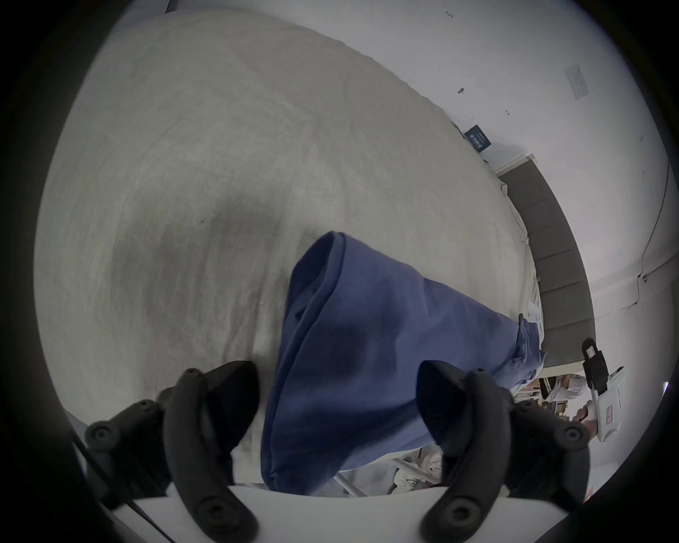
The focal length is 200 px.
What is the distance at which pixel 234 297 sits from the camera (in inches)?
3.76

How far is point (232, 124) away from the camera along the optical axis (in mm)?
116

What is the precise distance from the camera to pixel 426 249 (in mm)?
203

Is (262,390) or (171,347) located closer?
(171,347)

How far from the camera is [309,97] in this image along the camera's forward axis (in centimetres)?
17.1

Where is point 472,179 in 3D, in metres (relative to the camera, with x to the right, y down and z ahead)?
(0.357, -0.251, 0.428)

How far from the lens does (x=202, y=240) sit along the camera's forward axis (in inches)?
3.61

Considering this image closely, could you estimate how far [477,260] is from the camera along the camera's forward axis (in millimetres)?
290

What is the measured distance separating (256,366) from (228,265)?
56mm

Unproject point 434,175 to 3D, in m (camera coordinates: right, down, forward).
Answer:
(0.153, -0.157, 0.277)

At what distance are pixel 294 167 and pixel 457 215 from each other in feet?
0.891

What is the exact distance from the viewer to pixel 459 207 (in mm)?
299

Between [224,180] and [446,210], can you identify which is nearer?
[224,180]

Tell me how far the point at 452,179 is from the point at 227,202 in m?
0.388

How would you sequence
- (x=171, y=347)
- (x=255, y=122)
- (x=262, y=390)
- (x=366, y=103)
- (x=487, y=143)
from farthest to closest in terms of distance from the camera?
(x=487, y=143), (x=366, y=103), (x=255, y=122), (x=262, y=390), (x=171, y=347)

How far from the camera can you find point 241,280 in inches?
3.91

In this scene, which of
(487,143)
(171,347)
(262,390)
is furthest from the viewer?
(487,143)

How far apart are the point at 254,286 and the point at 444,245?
0.734 feet

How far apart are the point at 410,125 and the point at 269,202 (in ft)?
1.133

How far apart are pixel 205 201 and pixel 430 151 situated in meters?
0.377

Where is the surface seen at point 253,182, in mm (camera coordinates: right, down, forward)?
(-57, -59, 116)

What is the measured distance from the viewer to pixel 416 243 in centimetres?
19.4

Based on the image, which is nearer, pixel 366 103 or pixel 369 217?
pixel 369 217
